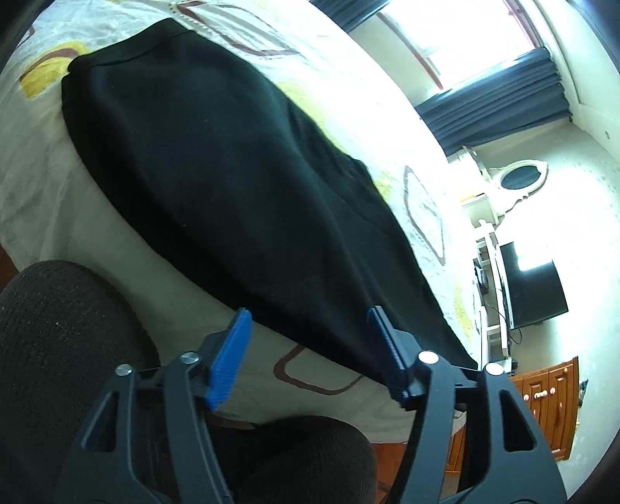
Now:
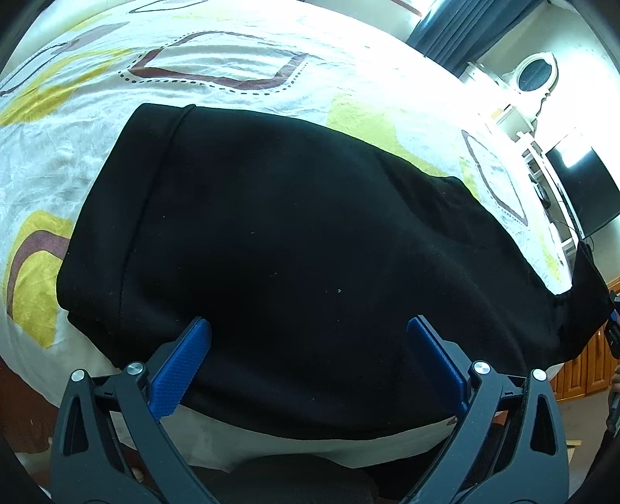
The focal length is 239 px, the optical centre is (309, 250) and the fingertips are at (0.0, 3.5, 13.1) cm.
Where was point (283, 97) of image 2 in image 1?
[255, 60]
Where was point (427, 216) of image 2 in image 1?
[311, 157]
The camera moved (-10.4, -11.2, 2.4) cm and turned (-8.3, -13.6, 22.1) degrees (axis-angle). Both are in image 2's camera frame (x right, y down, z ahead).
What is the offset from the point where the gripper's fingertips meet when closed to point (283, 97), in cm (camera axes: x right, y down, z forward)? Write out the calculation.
In image 1: (255, 60)
Lens distortion: too large to triangulate
Depth ≈ 22.9 cm
Right of the camera ≈ -2.9 cm
Down from the camera ≈ -17.4 cm
Offset = (right, down, depth) - fingertips = (-2.9, -17.4, 22.9) - (0.0, 3.5, 13.1) = (-2.9, -20.9, 9.8) cm
Between the fingers? no
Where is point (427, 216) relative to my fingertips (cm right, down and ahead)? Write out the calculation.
In image 1: (311, 157)
Lens distortion: small
With the camera's turn undone = (311, 157) rotated by (8.3, 13.6, -22.1) degrees = (324, 109)
Shift in y = 109 - 216 = -107 px
Pixels from centre = 109 - 250 = -141 px
Depth = (focal length * move down - pixels from centre * move ahead) / shift = (239 * (-11.2) - (-141) * 2.4) / (-107) = (-2676.8 - (-338.4)) / (-107) = -2338.4 / (-107) = 21.9 cm
Right of the camera ≈ 12.0 cm
Down from the camera ≈ -3.5 cm
Offset = (right, down, depth) - fingertips = (12.0, -3.5, 21.9) - (0.0, 3.5, 13.1) = (12.0, -7.0, 8.8) cm
Between the fingers? no
